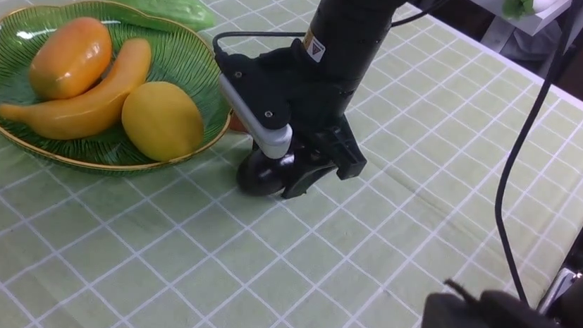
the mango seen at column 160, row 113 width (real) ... 65 millimetres.
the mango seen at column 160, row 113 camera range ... 545 millimetres.
